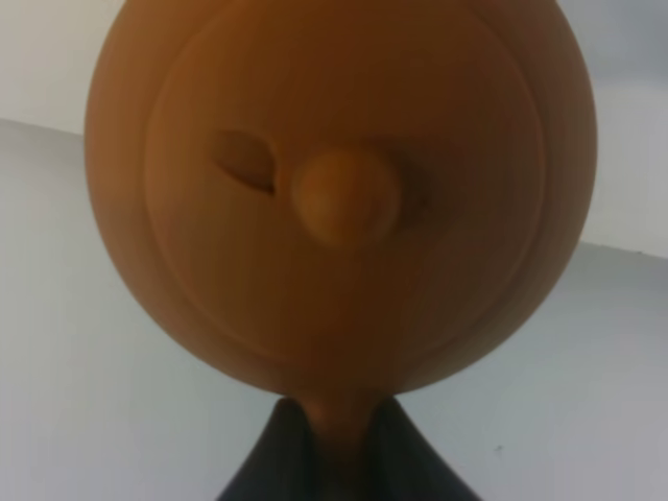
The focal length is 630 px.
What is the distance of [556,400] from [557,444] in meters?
0.021

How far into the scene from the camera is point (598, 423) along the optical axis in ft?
1.011

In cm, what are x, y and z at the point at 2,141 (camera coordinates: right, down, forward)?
(-16.2, -5.4, 30.6)

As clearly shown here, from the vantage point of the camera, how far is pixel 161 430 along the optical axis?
0.308 meters

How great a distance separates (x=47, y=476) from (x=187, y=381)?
77 millimetres

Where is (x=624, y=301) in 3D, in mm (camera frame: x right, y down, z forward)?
(139, 23, 312)

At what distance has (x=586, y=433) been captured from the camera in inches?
12.11

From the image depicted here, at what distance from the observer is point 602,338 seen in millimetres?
310

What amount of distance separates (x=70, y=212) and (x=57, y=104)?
1.98 inches

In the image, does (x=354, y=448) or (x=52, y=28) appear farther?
(x=52, y=28)

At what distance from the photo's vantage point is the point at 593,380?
1.012 ft

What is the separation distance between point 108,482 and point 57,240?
0.118 metres

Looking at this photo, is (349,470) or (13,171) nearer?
(349,470)

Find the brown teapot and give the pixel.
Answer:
[334,199]

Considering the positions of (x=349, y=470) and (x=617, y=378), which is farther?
(x=617, y=378)

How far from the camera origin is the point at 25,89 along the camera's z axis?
0.292m

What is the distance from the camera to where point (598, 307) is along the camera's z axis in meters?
0.311

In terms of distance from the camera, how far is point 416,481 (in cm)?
8.9
